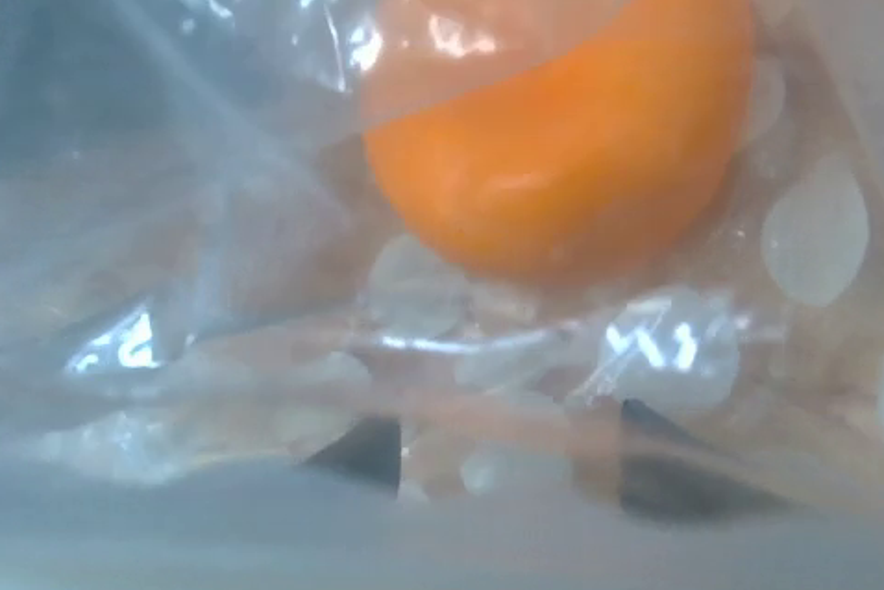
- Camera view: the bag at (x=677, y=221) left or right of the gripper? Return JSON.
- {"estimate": "right"}
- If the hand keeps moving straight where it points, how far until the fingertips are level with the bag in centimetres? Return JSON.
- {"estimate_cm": 5.0}
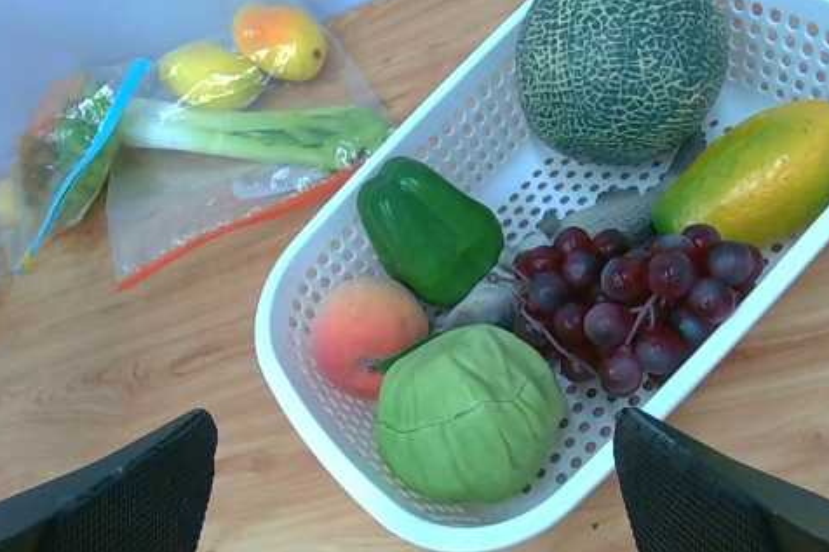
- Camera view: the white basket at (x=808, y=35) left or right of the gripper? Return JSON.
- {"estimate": "right"}
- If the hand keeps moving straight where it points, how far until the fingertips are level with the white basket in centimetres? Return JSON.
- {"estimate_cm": 27.2}
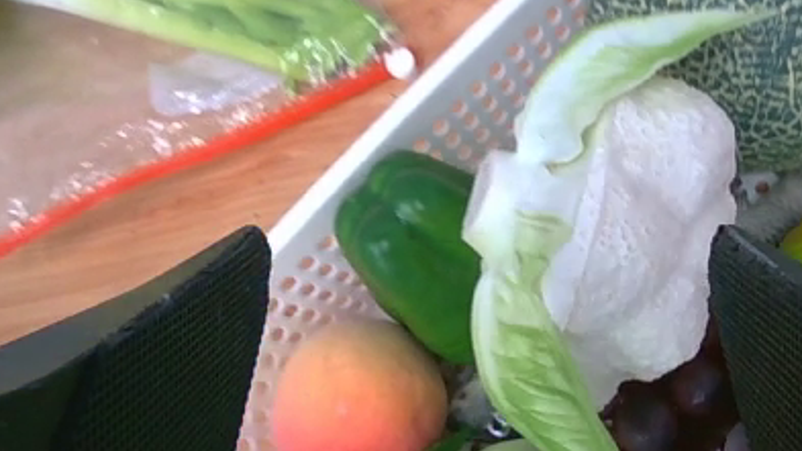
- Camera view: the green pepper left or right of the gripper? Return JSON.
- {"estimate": "left"}
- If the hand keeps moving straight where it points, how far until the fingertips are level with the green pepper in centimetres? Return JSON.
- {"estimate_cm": 8.7}
